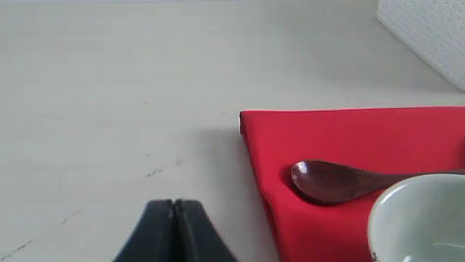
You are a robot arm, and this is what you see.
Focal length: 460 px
(1) What depth would a depth sensor at the camera report for the bowl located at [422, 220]?
Solution: 289 millimetres
(2) Determine how far the end effector tips are from the spoon.
Solution: 257 millimetres
(3) Sideways distance, fingertips to the bowl?
Solution: 152 millimetres to the right
